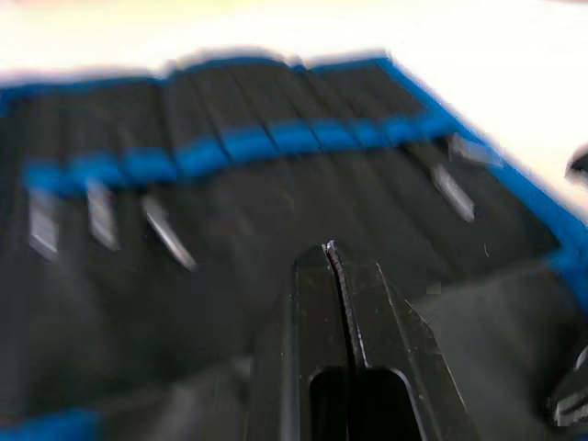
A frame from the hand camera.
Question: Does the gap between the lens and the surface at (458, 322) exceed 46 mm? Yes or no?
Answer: Yes

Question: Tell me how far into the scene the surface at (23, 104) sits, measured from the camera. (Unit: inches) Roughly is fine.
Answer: 6 in

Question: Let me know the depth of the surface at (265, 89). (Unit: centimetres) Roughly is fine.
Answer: 19 cm

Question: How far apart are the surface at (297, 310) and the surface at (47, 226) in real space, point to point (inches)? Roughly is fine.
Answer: 4 in

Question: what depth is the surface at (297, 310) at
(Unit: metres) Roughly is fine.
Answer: 0.07 m

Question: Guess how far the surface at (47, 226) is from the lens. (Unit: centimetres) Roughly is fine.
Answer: 12 cm

